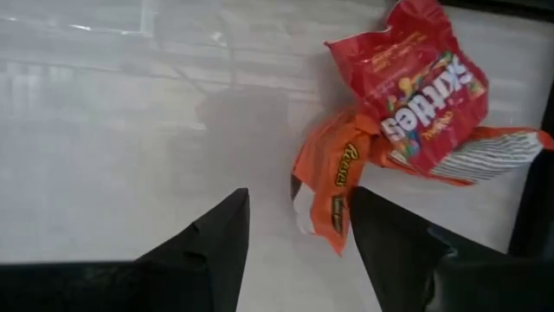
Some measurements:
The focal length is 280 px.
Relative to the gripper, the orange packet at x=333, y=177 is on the right.
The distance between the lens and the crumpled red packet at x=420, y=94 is 4.9 inches.
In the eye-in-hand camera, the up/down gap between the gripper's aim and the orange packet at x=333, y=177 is 0.3 inches up.
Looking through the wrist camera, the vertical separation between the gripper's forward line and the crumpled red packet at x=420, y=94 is 1.5 inches up.
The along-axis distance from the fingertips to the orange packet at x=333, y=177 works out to 0.3 inches.
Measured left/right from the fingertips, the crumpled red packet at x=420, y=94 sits 2.1 inches right.
